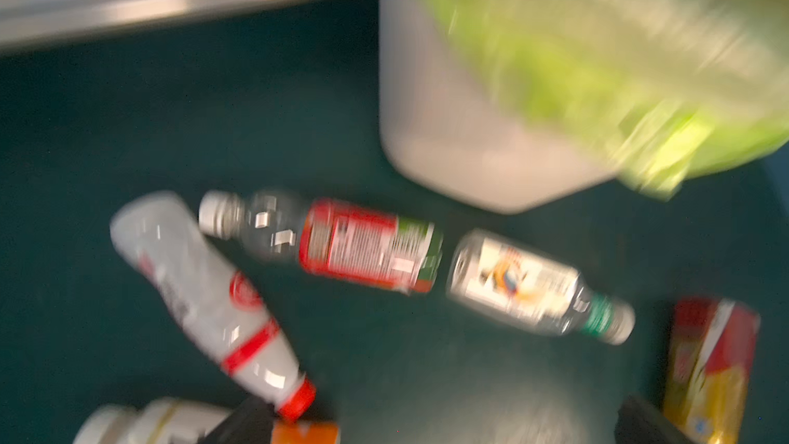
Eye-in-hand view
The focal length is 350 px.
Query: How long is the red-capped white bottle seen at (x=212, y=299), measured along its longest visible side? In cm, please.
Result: around 21.5cm
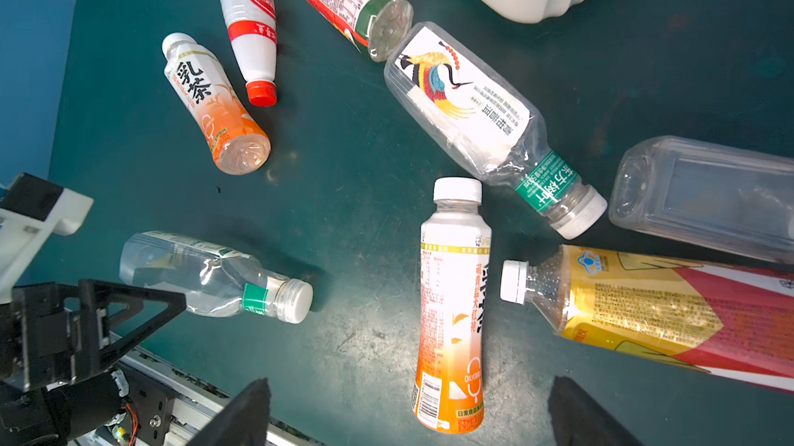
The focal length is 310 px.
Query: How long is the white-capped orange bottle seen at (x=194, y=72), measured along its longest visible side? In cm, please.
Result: around 18.9cm
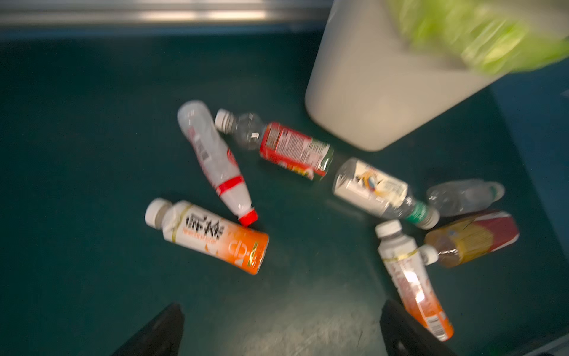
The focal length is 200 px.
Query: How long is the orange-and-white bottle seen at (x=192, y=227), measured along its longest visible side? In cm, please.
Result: around 18.7cm
